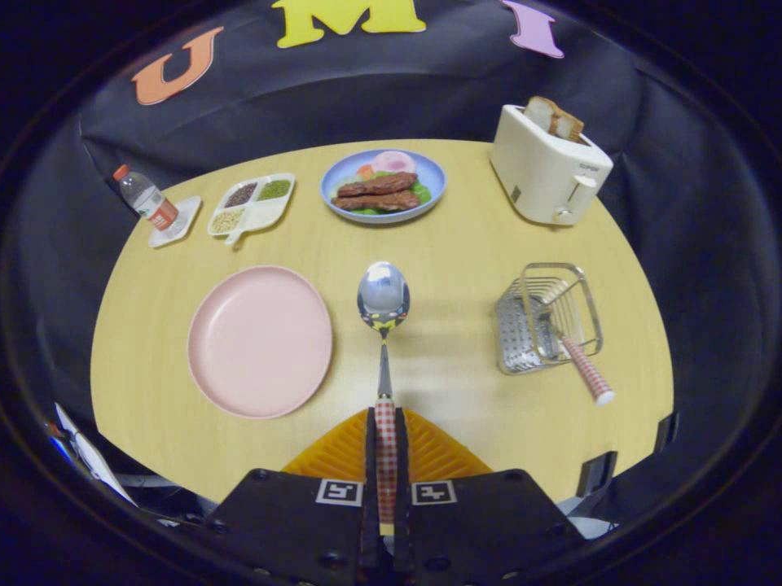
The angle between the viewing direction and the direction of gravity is 25 deg.
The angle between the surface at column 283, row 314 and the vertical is 85 deg.
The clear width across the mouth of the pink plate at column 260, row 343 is 0.201 m.
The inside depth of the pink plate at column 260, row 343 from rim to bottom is 0.023 m.
